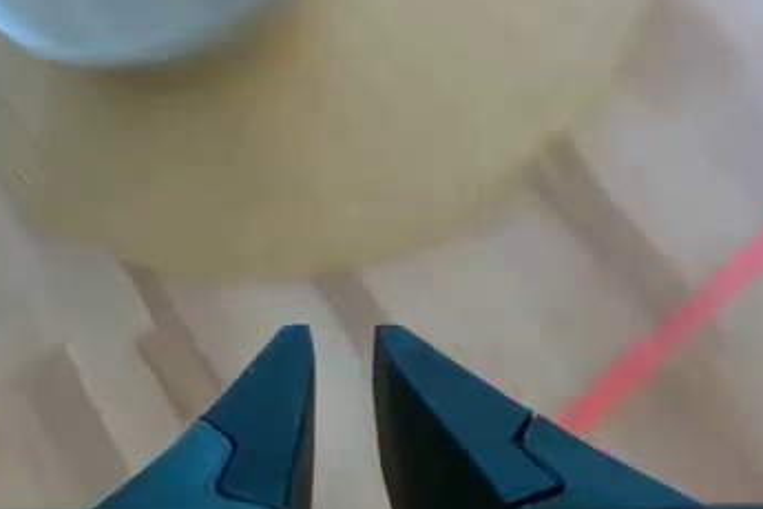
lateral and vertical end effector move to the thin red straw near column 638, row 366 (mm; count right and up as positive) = (+122, -83)
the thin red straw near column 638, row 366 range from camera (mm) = 271
